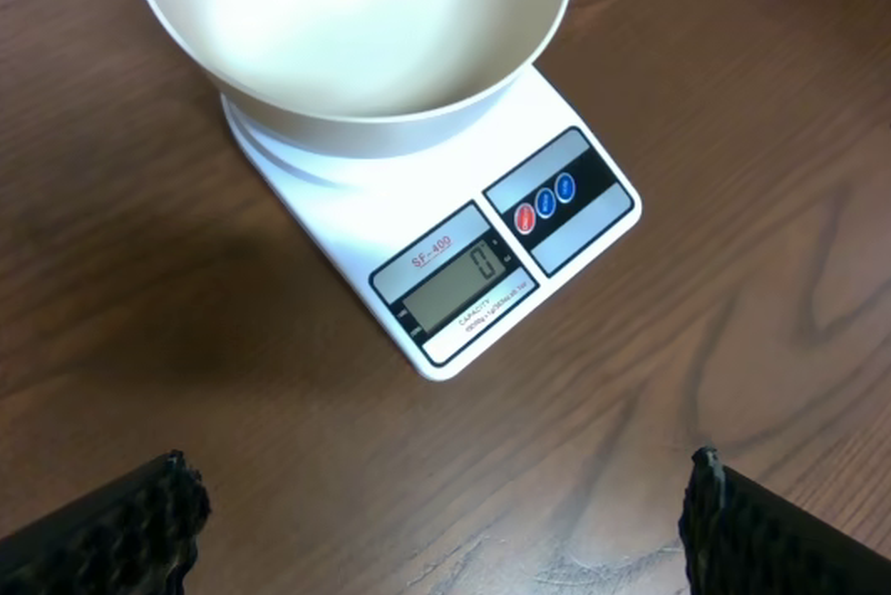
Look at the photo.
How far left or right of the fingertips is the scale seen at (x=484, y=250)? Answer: 0.7 inches to the right
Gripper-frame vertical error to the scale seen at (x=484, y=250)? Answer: 1.0 inches down
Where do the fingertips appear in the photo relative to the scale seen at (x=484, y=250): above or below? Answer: below
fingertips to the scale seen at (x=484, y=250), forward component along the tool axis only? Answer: approx. 7.3 inches
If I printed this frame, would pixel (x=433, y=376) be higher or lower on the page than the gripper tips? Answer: higher
